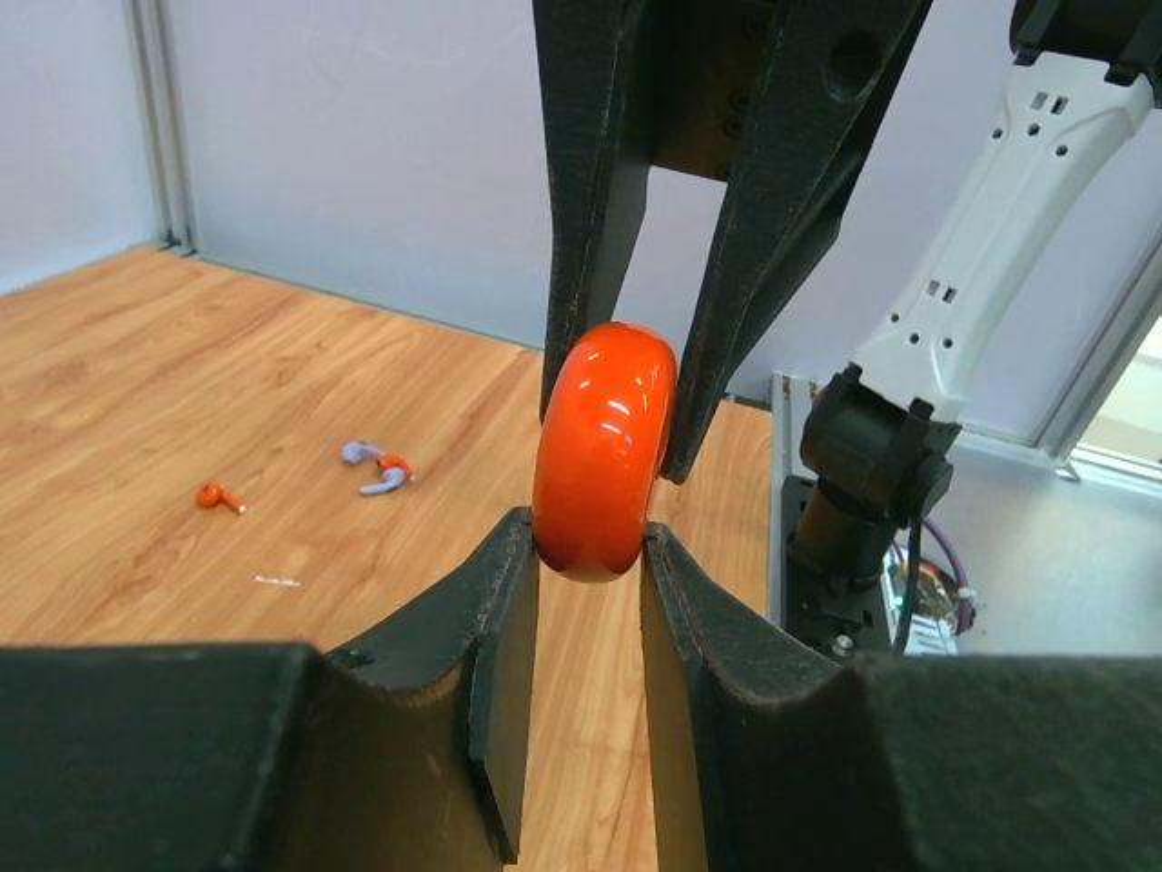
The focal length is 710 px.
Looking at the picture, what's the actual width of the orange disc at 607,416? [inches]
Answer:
~0.8 in
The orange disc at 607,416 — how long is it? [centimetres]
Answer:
~4.5 cm
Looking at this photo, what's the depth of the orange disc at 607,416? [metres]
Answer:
~0.115 m
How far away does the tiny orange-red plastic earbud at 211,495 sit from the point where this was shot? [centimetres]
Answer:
~46.2 cm
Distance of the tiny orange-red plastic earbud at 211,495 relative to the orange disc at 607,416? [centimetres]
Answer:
~43.1 cm
